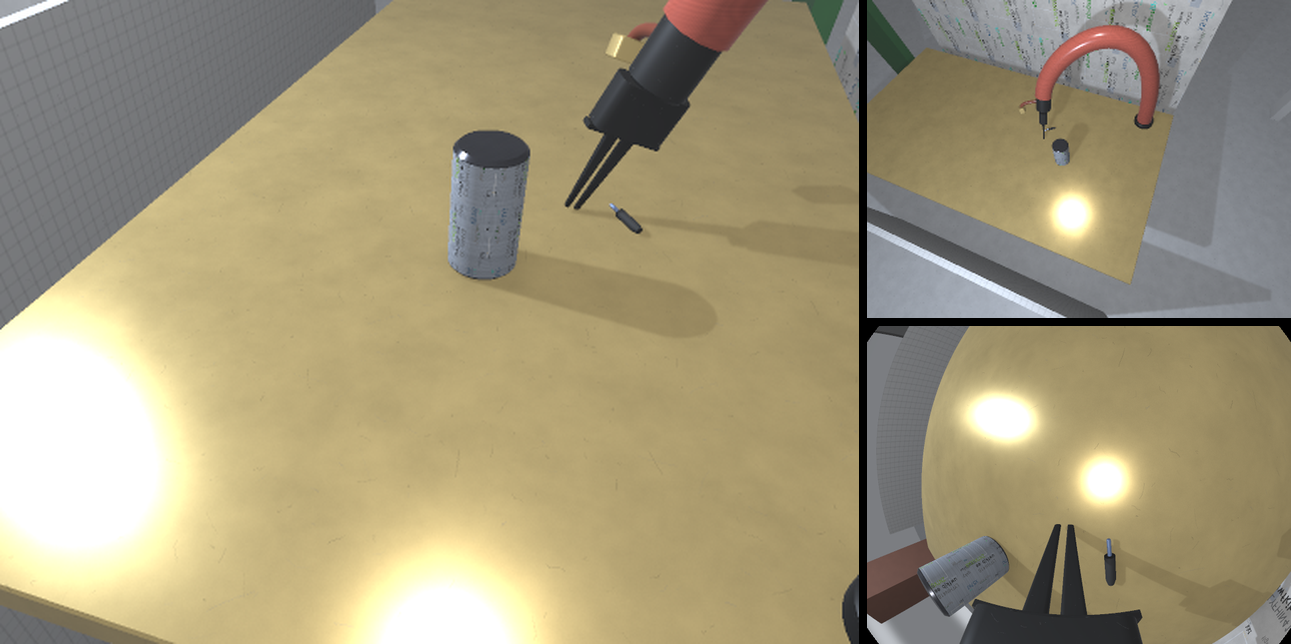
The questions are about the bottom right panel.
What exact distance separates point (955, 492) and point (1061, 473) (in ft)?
0.70

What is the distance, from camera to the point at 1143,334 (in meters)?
0.10

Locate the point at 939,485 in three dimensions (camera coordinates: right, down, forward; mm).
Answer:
(-297, 2, 247)

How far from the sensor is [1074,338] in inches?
4.60

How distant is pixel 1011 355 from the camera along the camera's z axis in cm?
14.4

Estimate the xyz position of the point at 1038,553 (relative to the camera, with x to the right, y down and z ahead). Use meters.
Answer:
(-0.047, 0.080, 0.170)

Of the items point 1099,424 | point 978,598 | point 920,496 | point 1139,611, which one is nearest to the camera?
point 1139,611

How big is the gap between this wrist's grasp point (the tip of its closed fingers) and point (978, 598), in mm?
382

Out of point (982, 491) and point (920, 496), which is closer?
point (982, 491)

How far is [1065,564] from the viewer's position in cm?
9.7

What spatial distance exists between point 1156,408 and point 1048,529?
0.15 metres

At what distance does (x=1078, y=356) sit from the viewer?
0.394 ft

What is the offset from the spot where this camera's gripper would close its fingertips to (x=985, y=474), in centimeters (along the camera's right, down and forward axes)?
(-10.6, -5.2, 3.3)

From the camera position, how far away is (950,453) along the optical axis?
213 mm

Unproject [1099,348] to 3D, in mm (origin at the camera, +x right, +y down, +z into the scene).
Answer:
(19, -130, 112)

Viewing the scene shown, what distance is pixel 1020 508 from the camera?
0.17 m

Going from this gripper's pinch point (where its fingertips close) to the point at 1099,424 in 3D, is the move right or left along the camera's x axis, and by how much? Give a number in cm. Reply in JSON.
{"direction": "right", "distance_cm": 3.1}

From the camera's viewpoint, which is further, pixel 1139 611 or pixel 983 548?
pixel 983 548

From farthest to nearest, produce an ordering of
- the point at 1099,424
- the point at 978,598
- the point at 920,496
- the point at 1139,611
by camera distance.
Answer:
the point at 920,496 → the point at 978,598 → the point at 1099,424 → the point at 1139,611

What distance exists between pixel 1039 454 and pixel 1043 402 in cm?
5.2

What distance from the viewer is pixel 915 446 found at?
12.81 inches

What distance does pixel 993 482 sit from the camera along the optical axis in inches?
7.01

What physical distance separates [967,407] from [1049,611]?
0.34 metres

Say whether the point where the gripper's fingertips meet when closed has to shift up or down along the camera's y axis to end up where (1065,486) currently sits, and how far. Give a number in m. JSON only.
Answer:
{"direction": "up", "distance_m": 0.038}

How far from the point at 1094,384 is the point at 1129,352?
0.05m

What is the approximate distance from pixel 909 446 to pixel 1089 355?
0.61 m
